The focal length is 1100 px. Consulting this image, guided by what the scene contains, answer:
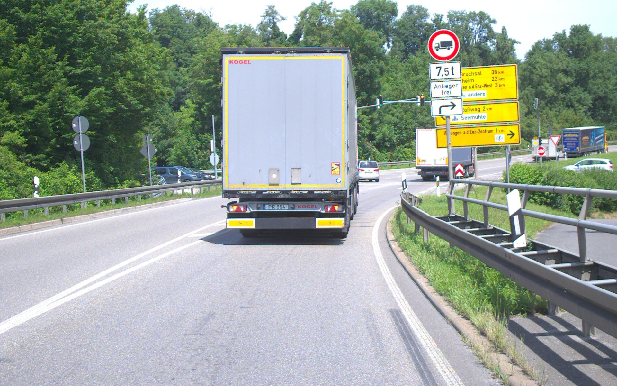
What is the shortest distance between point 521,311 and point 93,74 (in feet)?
116

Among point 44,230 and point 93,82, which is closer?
point 44,230

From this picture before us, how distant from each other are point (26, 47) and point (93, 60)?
4255mm

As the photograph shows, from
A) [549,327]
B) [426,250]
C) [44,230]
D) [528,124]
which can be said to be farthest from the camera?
[528,124]

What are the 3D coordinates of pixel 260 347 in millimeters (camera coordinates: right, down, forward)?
(-400, 1355, 9486)

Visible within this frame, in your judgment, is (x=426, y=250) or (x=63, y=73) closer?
(x=426, y=250)

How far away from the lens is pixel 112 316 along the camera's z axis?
454 inches

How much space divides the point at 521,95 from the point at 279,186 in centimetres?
1950

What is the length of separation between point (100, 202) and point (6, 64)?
262 inches

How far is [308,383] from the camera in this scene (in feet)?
26.3

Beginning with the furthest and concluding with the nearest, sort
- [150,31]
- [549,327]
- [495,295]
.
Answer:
[150,31], [495,295], [549,327]

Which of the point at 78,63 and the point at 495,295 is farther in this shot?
the point at 78,63

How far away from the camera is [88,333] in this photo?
409 inches

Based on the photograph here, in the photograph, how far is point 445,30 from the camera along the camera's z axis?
20757 mm

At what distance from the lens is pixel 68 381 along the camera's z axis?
7965mm

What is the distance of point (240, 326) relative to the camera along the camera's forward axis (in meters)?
10.7

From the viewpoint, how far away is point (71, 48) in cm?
4306

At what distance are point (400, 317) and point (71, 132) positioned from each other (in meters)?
37.2

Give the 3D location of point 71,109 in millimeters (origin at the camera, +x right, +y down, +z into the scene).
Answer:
(-9083, -3038, 42612)

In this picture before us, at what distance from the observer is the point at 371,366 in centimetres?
861

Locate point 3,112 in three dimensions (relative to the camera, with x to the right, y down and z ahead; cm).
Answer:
(-1081, -272, 3929)

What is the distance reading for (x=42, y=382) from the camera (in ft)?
26.0

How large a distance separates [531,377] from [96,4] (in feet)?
128
